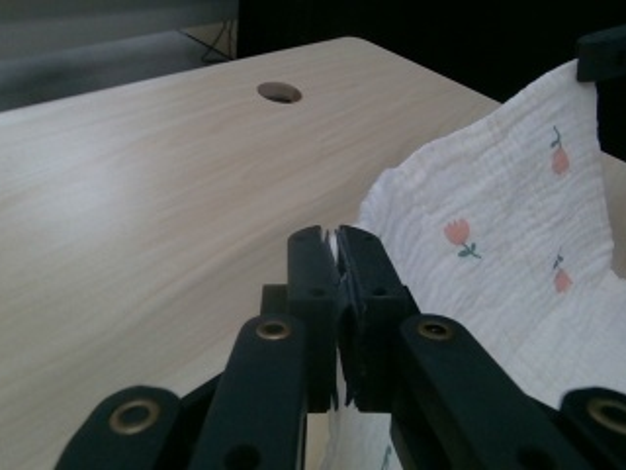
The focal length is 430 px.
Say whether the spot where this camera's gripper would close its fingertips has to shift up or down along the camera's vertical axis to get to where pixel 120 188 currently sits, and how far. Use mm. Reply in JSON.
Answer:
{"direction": "up", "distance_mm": 41}

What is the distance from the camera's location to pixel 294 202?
1.074ft

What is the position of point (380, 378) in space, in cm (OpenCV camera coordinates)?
(1.2, 2.6, 7.9)

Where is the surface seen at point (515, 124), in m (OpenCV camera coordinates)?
(0.114, -0.062, 0.245)

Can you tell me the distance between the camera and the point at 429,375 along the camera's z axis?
61 mm

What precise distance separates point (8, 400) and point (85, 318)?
50 mm

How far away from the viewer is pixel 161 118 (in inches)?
14.75

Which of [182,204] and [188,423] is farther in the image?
[182,204]

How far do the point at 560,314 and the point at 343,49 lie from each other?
449 mm

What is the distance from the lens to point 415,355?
66 mm

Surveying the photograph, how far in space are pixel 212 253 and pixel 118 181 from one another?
98 millimetres

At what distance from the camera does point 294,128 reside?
40.8 cm

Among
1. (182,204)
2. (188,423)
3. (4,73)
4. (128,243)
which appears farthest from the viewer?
(4,73)

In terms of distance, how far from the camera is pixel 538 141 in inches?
10.01

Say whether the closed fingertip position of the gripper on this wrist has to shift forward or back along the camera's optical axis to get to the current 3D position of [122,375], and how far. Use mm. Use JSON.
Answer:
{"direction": "forward", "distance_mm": 89}

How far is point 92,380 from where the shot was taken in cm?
19.8

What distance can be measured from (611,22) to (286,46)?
87.5 centimetres

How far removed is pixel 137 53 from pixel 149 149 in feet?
5.995

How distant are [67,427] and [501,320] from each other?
0.234 metres

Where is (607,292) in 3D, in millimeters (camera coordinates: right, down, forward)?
(202, 40, 301)

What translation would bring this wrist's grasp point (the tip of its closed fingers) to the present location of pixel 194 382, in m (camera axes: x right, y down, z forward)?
(-0.062, 0.066, 0.095)

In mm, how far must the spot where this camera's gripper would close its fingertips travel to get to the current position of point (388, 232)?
78

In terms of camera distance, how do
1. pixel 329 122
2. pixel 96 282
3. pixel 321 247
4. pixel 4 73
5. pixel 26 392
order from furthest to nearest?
pixel 4 73
pixel 329 122
pixel 96 282
pixel 26 392
pixel 321 247

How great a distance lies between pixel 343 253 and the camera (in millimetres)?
100

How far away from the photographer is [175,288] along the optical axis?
0.810 feet

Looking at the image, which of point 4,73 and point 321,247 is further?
point 4,73
